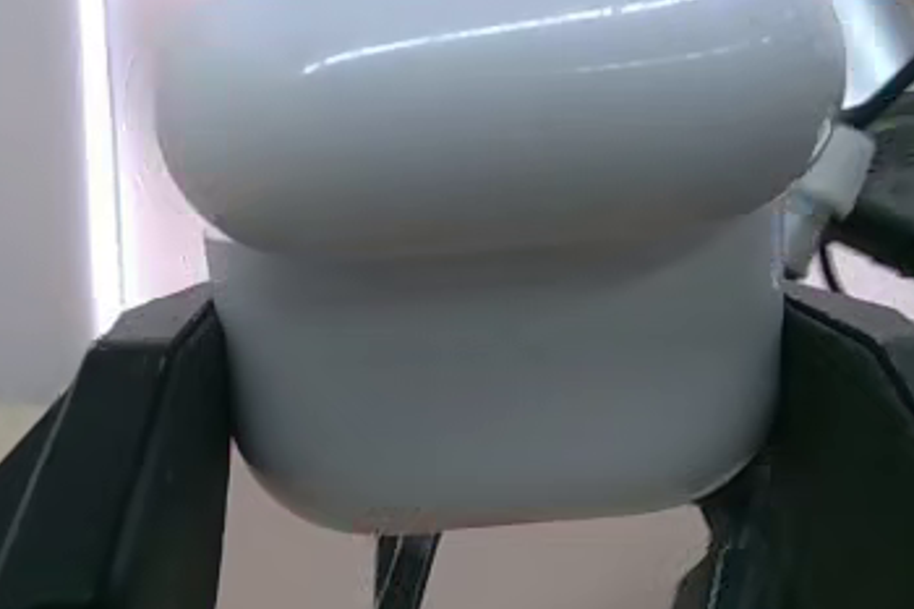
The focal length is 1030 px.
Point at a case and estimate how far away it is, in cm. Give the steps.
Position in the image: (500, 260)
Edge pixels: (225, 267), (779, 217)
Size in pixels = √((779 - 225)² + (267 - 217)²) = 556 px
Actual size ≈ 4.6 cm
Depth = focal length × actual size / size in pixels = 1030 × 4.6 / 556 = 8.5 cm
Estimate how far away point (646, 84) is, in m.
0.073
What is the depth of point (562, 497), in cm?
9.1
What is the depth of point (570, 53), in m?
0.073
